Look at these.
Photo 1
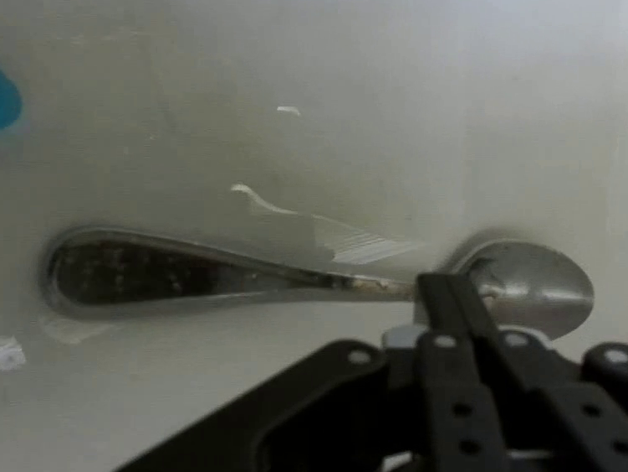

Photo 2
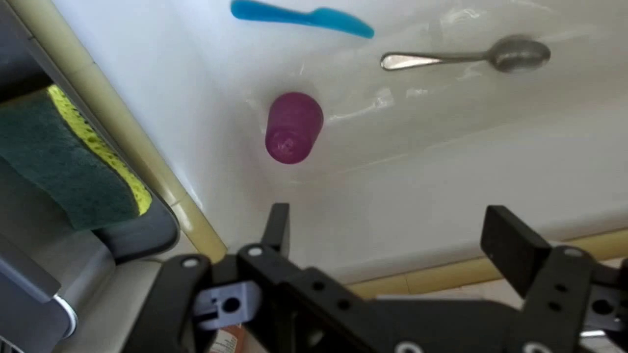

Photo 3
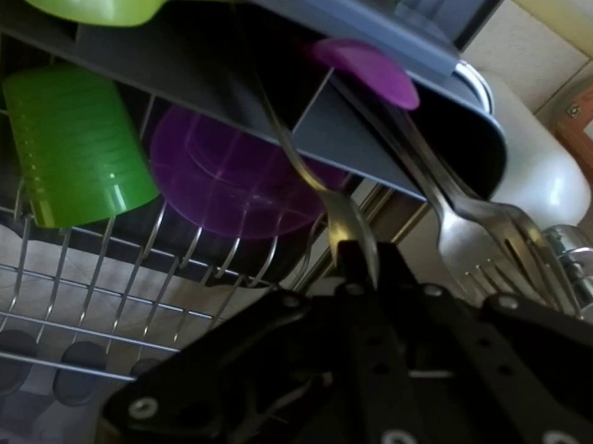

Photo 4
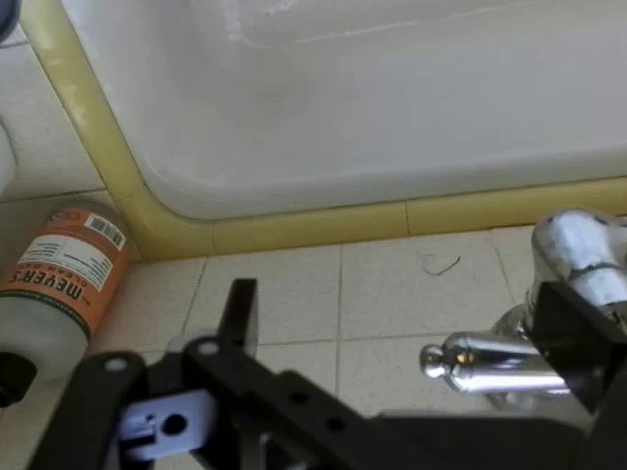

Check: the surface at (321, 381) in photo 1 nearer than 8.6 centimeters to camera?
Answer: Nope
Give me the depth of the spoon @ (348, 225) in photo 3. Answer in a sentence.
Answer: Its depth is about 16.9 centimeters.
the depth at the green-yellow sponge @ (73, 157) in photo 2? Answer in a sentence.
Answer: The green-yellow sponge @ (73, 157) in photo 2 sits about 26.9 centimeters away.
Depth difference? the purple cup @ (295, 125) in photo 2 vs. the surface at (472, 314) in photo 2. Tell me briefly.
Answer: Just about 33.9 centimeters.
